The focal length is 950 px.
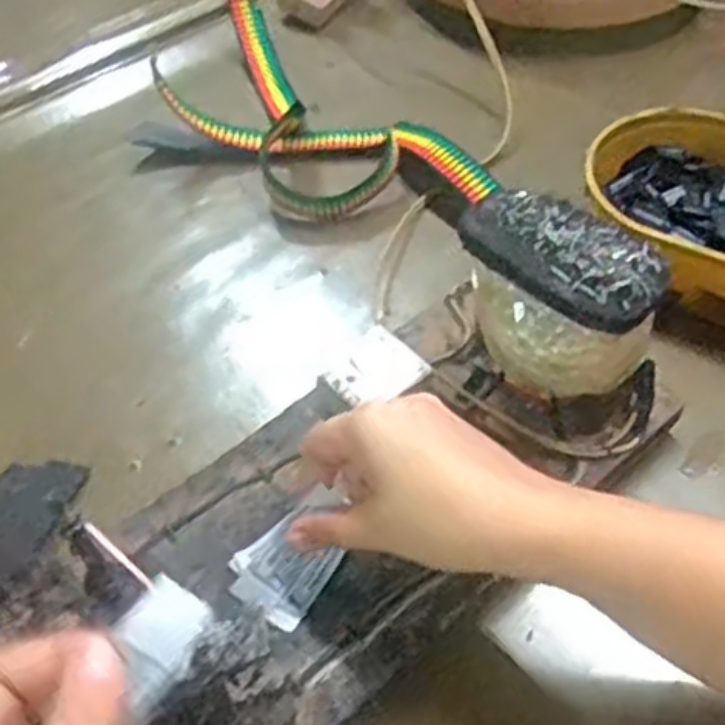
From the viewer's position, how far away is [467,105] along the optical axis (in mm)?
727

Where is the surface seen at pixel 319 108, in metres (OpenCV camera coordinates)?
(-0.030, -0.187, 0.724)

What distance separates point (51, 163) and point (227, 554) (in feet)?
1.230

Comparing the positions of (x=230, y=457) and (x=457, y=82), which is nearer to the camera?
(x=230, y=457)

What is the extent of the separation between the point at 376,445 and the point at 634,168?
33.5cm

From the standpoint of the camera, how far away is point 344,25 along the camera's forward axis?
0.827 meters

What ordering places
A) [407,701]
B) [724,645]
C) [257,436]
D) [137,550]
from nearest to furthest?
[724,645], [407,701], [137,550], [257,436]

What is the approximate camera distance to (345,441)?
1.286 feet

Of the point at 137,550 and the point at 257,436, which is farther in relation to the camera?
the point at 257,436

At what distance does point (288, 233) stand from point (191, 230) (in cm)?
6.4

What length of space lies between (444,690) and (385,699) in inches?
1.00

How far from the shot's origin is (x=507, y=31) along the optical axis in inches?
28.65

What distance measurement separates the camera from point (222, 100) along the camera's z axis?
2.495ft

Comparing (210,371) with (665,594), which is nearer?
(665,594)

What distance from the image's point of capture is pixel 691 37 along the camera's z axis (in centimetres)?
71.9

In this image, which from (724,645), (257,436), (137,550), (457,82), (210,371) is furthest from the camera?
(457,82)

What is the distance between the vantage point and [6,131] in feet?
2.341

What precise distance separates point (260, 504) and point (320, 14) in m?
0.492

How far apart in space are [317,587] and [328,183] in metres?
0.321

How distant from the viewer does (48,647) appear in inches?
11.19

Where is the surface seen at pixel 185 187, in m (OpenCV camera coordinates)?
(-0.119, -0.120, 0.682)

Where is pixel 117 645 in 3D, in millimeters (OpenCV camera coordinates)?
(-70, 82, 280)

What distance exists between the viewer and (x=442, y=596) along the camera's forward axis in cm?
42.1
